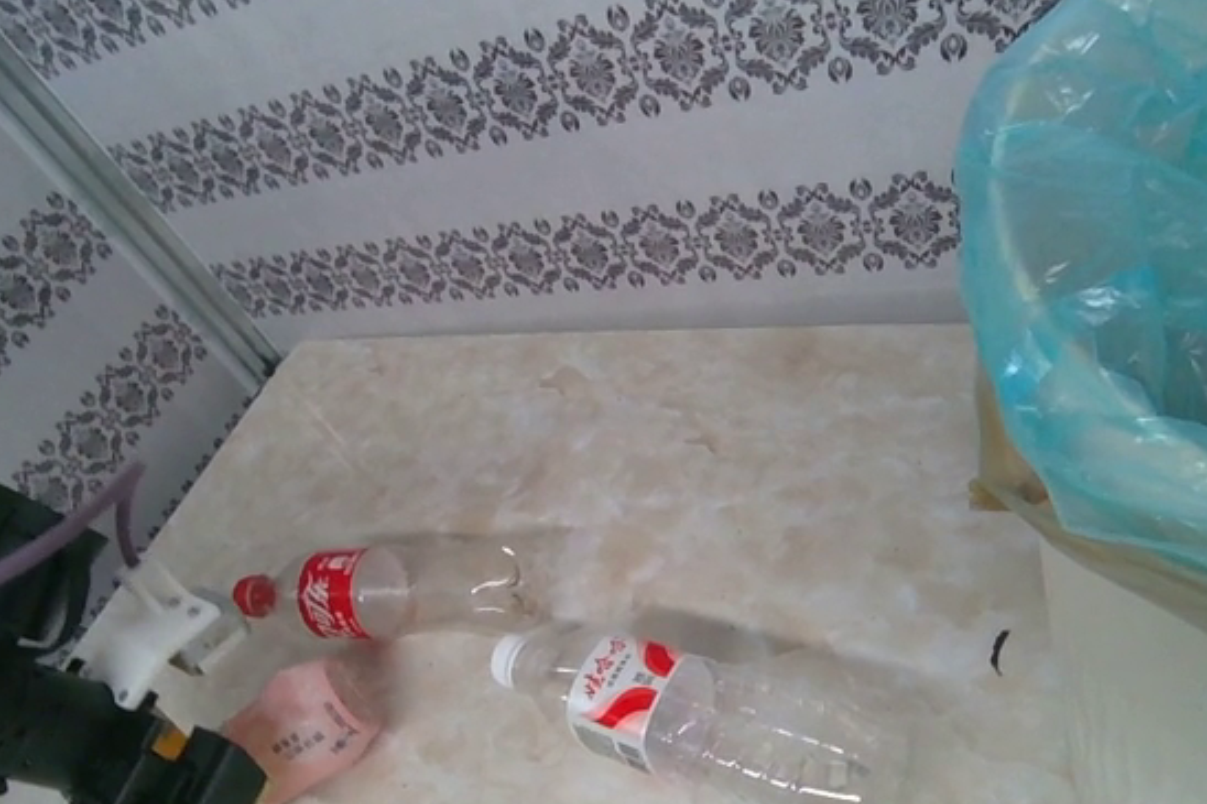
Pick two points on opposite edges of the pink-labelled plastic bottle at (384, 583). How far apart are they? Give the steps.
Real size ≈ 6.4 cm
Edges: (382, 544), (387, 638)
Size in the image = √((387 - 382)² + (638 - 544)²) = 94 px
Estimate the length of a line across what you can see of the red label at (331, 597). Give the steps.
Real size ≈ 5.4 cm
Edges: (328, 553), (334, 634)
Size in the image = √((334 - 328)² + (634 - 553)²) = 81 px
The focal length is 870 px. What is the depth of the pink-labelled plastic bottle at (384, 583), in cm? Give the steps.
Distance from the camera = focal length · real size / size in the image = 870 · 6.4 / 94 = 59.2 cm
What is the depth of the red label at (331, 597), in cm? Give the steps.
Distance from the camera = focal length · real size / size in the image = 870 · 5.4 / 81 = 58.0 cm
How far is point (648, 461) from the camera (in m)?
0.61
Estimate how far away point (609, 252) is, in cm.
65.5
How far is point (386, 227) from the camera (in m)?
0.73
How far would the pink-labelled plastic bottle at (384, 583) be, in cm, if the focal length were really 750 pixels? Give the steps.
Distance from the camera = focal length · real size / size in the image = 750 · 6.4 / 94 = 51.1 cm
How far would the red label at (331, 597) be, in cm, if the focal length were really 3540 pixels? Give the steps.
Distance from the camera = focal length · real size / size in the image = 3540 · 5.4 / 81 = 236.0 cm
